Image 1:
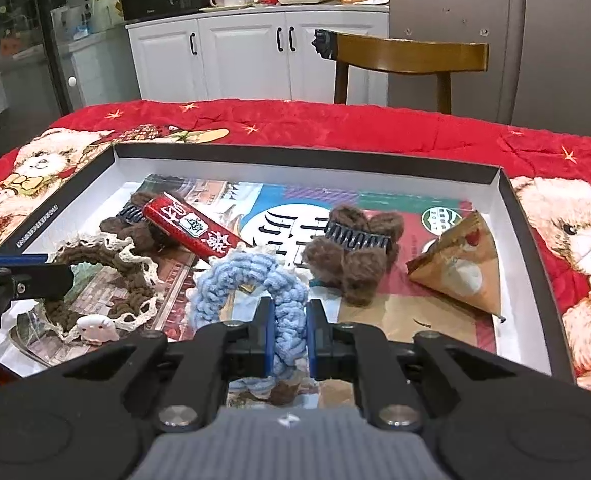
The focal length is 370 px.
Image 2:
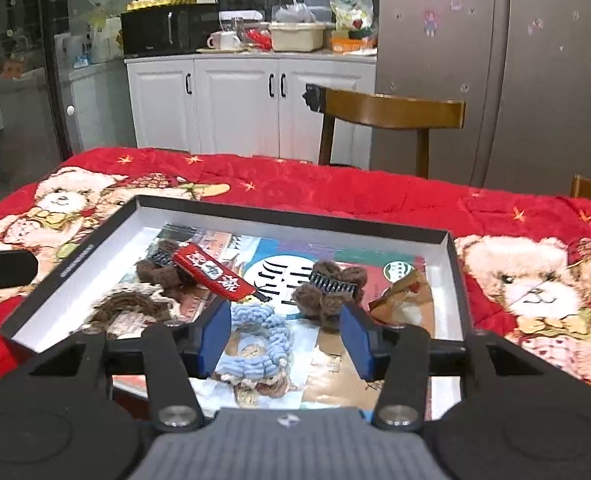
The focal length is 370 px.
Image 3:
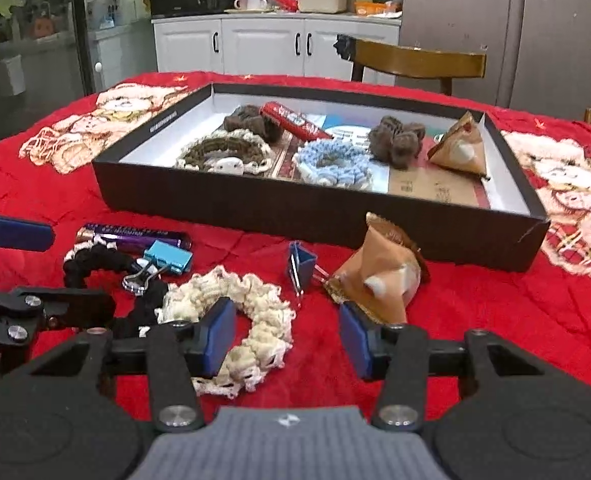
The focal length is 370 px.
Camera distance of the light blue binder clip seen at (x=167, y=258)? It's 21.4 centimeters away.
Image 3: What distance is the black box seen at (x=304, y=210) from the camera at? It's about 23.0 centimeters away.
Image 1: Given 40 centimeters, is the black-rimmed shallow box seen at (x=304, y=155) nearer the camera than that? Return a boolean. true
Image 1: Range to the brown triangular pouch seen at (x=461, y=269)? I'd estimate 17.4 centimeters.
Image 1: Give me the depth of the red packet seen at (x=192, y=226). Roughly 21.3 centimeters.
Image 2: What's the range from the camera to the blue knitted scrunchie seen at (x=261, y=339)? Estimated at 24.8 centimeters.
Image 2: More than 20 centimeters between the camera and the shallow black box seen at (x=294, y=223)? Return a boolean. true
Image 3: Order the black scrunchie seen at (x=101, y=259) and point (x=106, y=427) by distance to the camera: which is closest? It's point (x=106, y=427).
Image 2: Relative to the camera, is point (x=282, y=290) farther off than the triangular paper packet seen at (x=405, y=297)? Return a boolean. true
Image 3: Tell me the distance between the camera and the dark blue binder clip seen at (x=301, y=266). I'd estimate 20.1 centimeters.
